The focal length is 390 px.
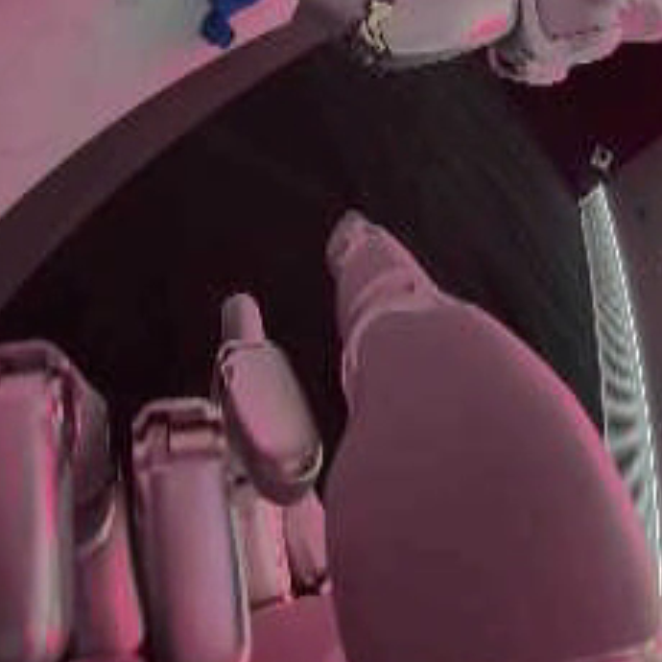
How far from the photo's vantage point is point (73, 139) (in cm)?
19.7

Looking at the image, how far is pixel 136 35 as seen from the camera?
0.627 ft

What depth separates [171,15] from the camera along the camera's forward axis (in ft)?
0.678

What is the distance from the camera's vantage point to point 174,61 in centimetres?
24.6

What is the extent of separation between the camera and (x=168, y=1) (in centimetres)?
19.3

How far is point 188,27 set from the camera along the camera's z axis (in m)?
0.232
